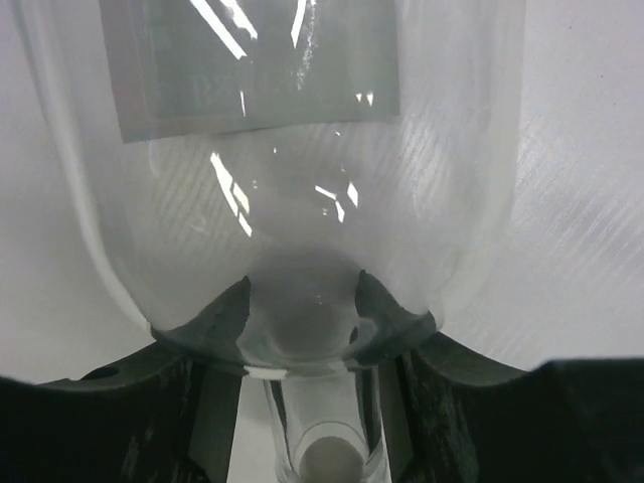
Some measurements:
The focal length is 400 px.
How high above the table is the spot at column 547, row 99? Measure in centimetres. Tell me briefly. Its height is 0.0 cm.
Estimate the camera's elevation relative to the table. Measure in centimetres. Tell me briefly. It's 13.7 cm up.
